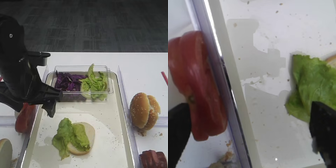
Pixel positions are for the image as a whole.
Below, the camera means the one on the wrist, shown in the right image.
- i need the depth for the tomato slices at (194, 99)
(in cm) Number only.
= 13.8
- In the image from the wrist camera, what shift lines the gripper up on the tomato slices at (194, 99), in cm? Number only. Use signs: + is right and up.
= (-4.5, 0.2)
